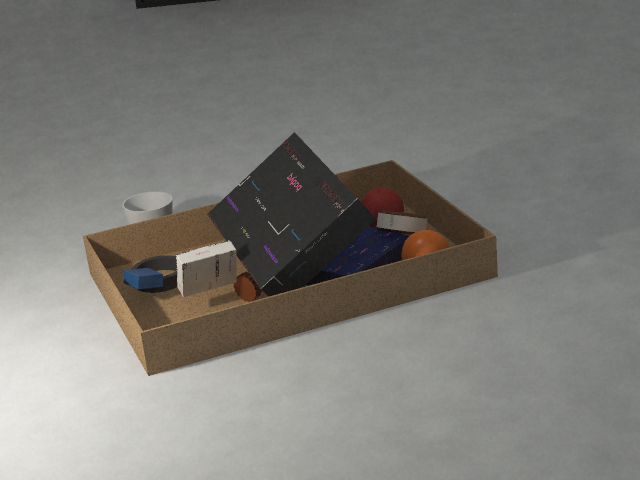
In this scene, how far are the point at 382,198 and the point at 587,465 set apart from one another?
772mm

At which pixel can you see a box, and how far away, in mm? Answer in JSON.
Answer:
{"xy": [206, 268], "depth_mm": 2056}

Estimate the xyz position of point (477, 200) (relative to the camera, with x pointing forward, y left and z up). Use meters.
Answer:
(2.401, -0.296, 0.074)

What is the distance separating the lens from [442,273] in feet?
6.792

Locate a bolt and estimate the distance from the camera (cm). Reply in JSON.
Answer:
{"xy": [246, 287], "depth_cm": 210.1}

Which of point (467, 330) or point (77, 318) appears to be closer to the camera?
point (467, 330)

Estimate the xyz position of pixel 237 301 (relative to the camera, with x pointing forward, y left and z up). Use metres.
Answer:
(2.119, 0.137, -0.102)

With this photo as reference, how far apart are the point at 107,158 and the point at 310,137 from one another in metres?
0.445

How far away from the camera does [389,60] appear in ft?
10.593

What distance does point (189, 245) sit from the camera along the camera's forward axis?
2324mm

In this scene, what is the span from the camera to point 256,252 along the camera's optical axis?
2.068 metres

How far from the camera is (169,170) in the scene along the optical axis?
2691 mm

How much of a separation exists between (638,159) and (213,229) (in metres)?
0.846

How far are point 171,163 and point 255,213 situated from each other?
640mm

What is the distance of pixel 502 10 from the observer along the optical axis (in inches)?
139.30

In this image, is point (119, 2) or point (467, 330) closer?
point (467, 330)

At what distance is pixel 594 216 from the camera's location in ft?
7.509

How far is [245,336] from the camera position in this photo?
1.973m

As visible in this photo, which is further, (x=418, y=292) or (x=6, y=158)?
(x=6, y=158)
